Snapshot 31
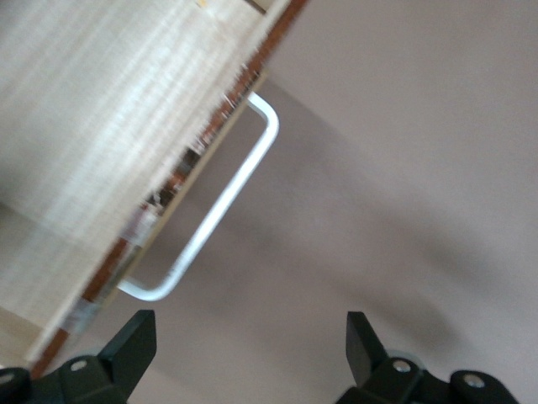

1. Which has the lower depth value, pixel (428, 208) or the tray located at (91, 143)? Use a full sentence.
Out of pixel (428, 208) and the tray located at (91, 143), closest to the camera is the tray located at (91, 143).
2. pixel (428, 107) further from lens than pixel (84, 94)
Yes
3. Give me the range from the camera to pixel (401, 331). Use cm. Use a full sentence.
Pixel (401, 331) is at a depth of 41.5 centimetres.
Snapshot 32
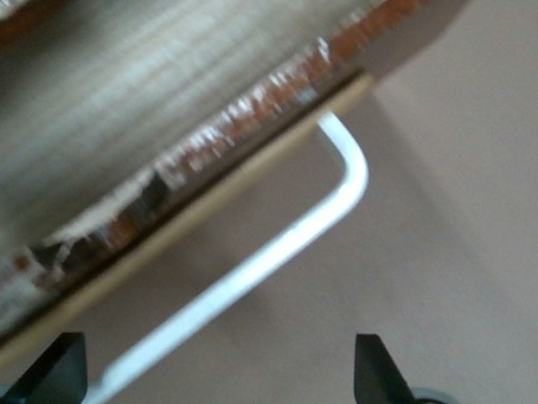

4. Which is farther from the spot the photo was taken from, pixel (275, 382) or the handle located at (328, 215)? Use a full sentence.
Seen from the camera, of pixel (275, 382) and the handle located at (328, 215) the further one is pixel (275, 382).
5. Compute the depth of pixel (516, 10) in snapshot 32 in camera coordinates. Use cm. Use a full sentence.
The range from the camera to pixel (516, 10) in snapshot 32 is 34.3 centimetres.
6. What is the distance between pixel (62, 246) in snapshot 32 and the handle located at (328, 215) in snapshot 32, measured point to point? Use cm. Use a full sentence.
distance from pixel (62, 246) in snapshot 32 to the handle located at (328, 215) in snapshot 32 is roughly 9.0 centimetres
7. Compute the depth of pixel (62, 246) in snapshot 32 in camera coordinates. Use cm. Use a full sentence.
From where the picture was taken, pixel (62, 246) in snapshot 32 is about 12.3 centimetres away.
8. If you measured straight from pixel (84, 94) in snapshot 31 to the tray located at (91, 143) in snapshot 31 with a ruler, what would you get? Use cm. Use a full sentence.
The real-world distance between pixel (84, 94) in snapshot 31 and the tray located at (91, 143) in snapshot 31 is approximately 4.0 centimetres.
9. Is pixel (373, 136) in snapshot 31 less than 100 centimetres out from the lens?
Yes
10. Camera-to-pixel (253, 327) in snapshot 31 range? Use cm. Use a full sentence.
The camera sees pixel (253, 327) in snapshot 31 at a depth of 38.8 centimetres.
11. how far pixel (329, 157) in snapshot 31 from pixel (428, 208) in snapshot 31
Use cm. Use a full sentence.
In the real scene, pixel (329, 157) in snapshot 31 and pixel (428, 208) in snapshot 31 are separated by 14.7 centimetres, point to point.
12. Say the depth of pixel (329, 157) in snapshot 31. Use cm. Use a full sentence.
The camera is separated from pixel (329, 157) in snapshot 31 by 39.8 centimetres.
